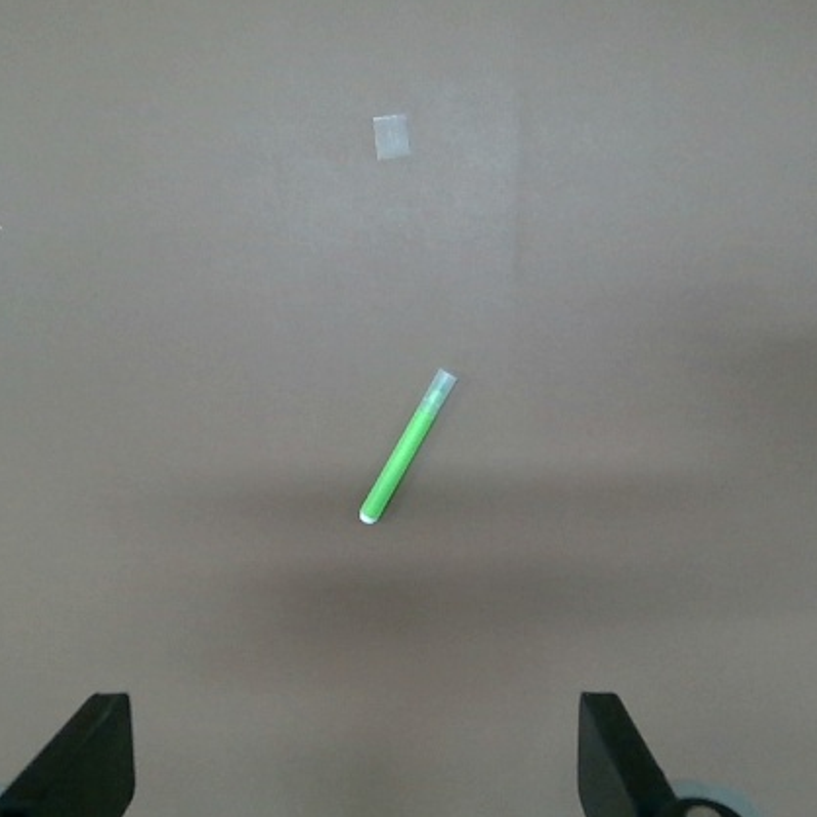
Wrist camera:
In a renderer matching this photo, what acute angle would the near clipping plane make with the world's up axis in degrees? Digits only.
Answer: 81
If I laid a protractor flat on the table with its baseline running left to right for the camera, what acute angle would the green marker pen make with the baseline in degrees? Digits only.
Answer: 60
